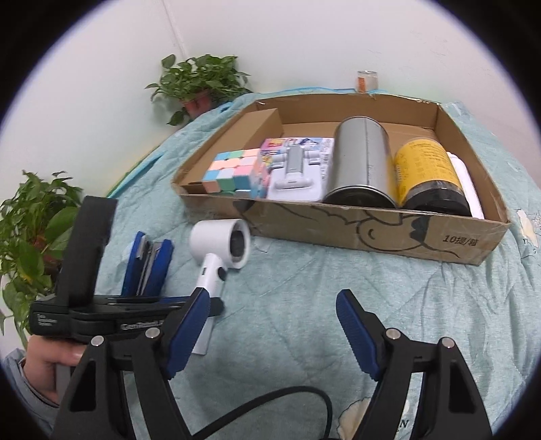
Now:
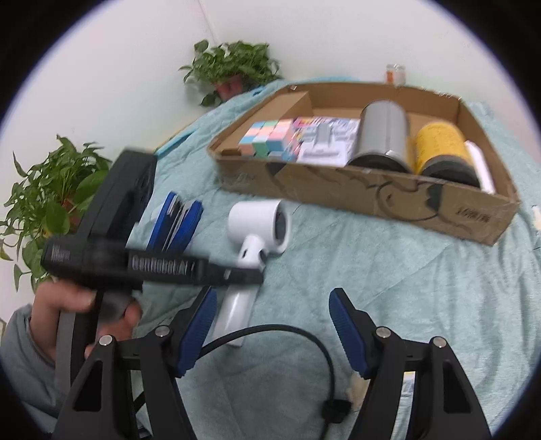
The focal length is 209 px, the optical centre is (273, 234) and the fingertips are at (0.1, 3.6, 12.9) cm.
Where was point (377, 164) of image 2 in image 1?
[357, 197]
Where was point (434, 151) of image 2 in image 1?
[419, 177]
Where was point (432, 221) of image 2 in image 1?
[417, 250]
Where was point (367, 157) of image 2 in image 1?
[346, 191]
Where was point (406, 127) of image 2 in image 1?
[385, 145]
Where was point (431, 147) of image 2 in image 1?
[416, 171]
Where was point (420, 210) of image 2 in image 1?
[404, 241]
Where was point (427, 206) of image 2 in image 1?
[411, 237]
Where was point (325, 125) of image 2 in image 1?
[296, 147]
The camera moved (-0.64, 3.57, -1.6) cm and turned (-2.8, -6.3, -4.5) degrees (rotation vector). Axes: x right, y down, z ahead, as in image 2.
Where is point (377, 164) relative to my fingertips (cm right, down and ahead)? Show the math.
Same point in image 1: (357, 197)
Lens distortion: too large to triangulate
Estimated depth ≈ 17.8 cm
Right of the camera ≈ 10.2 cm
Down from the camera ≈ -6.8 cm
From the fingertips = (right, down, depth) − fingertips = (10.2, -6.8, 17.8) − (0.1, 3.6, 12.9) = (10.1, -10.4, 4.9) cm
Would closing now pinch that exact spot? no
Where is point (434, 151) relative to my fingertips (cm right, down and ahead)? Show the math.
Same point in image 1: (419, 177)
Lens distortion: too large to triangulate
Estimated depth ≈ 15.8 cm
Right of the camera ≈ 17.1 cm
Down from the camera ≈ -8.7 cm
From the fingertips = (right, down, depth) − fingertips = (17.1, -8.7, 15.8) − (0.1, 3.6, 12.9) = (17.0, -12.3, 2.9) cm
Would closing now pinch that exact spot? no
